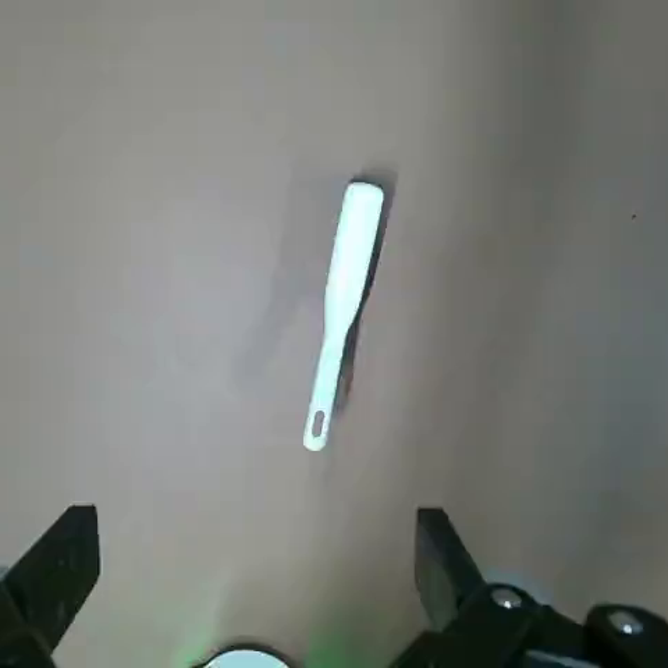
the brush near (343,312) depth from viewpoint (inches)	22
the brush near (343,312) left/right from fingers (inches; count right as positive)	2
